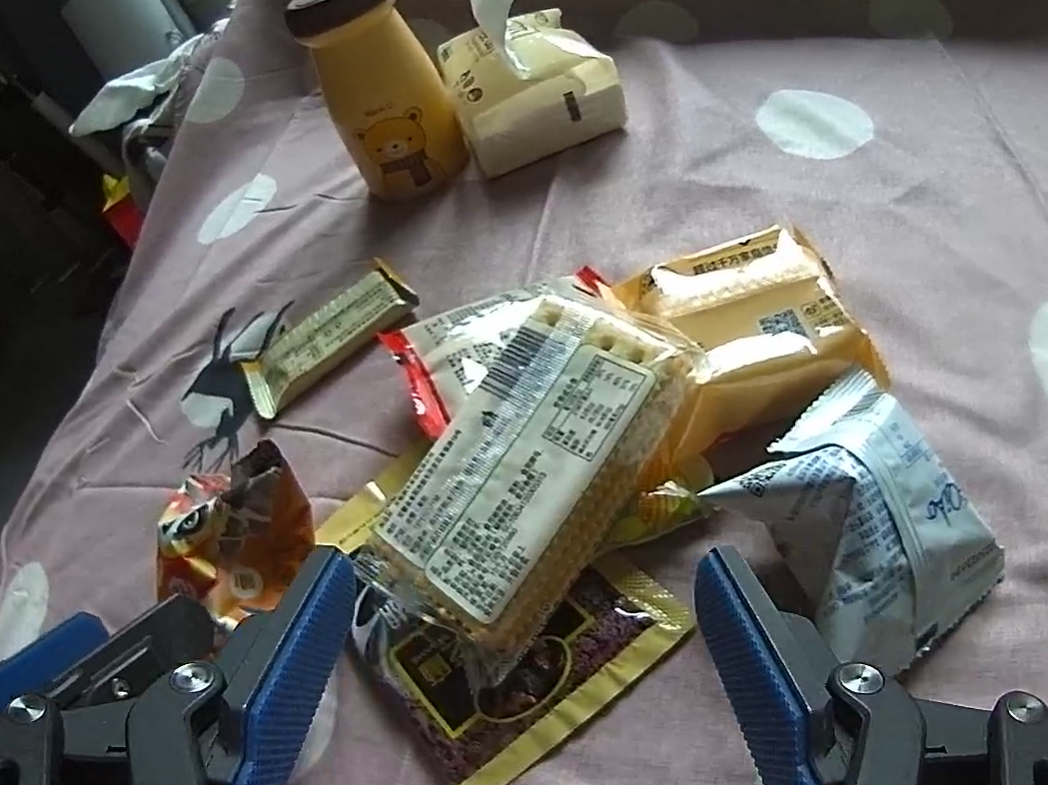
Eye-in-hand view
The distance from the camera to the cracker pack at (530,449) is 17.5cm.
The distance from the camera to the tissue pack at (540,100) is 30.2cm.
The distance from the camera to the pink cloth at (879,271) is 22.0cm.
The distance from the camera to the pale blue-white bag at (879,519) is 13.0cm.
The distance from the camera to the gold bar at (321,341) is 28.2cm.
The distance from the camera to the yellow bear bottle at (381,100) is 30.1cm.
